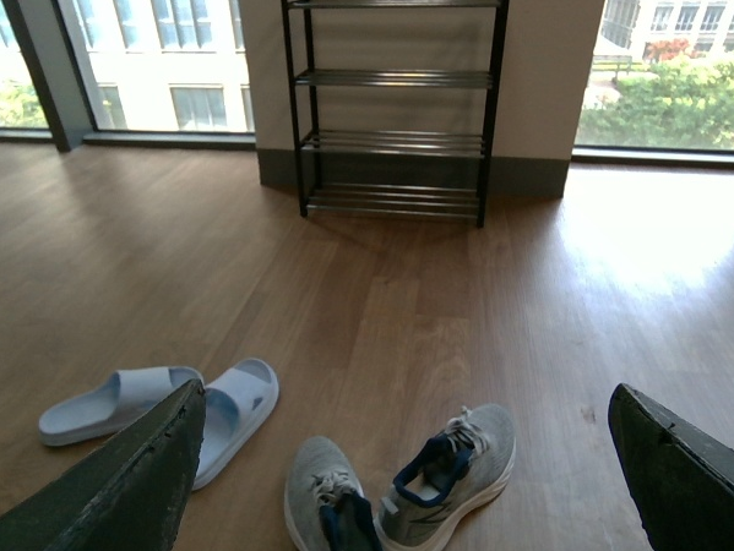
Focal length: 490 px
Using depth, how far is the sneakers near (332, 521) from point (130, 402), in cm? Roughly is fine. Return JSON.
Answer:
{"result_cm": 35}
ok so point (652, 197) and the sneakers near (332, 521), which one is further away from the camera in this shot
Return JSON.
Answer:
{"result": "point (652, 197)"}
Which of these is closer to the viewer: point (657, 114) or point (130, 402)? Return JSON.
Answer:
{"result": "point (130, 402)"}
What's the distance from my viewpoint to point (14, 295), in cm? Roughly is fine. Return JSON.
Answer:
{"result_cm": 100}
